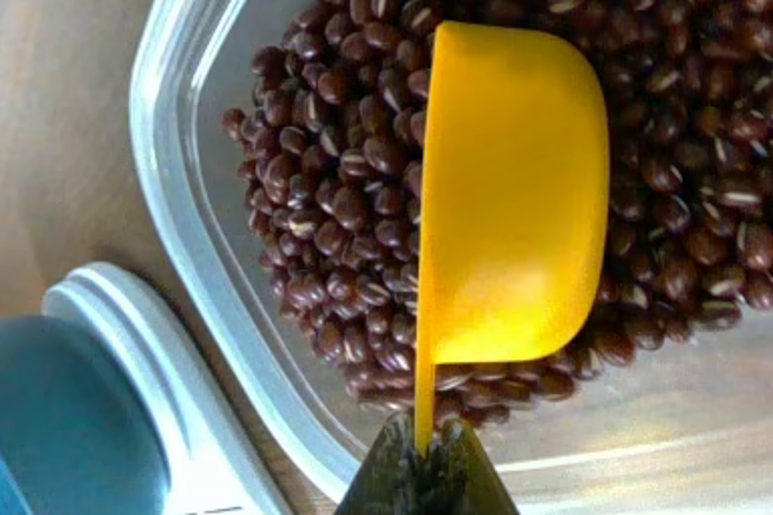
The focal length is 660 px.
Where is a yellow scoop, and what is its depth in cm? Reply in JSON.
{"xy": [516, 127], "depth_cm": 9.9}
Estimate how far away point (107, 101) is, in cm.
33.0
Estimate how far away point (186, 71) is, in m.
0.13
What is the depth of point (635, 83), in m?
0.11
